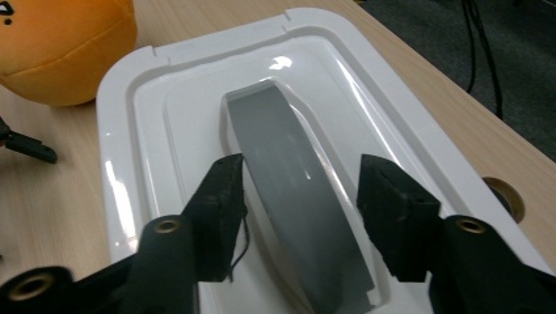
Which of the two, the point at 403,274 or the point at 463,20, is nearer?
the point at 403,274

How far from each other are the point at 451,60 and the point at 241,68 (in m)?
1.329

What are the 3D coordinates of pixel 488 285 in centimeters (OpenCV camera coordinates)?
(3.7, 2.2, 4.9)

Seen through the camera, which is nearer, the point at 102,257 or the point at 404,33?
the point at 102,257

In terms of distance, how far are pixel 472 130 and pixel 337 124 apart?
0.662 ft

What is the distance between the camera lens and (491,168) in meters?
0.287

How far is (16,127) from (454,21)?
166.1 cm

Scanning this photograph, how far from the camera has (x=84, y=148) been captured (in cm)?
29.9

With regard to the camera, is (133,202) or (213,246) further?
(133,202)

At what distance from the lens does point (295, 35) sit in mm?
235

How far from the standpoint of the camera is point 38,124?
31.3 cm

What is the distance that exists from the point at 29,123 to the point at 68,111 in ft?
0.137

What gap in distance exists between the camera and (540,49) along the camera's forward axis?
1257 millimetres

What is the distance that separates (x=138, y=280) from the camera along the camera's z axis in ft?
0.166

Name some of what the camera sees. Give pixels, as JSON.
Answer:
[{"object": "grey handle", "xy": [295, 196]}]

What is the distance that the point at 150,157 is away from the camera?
0.623 ft

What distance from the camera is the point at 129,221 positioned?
0.160m

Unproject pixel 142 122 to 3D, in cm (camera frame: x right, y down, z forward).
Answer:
(-9.5, -2.5, 20.0)
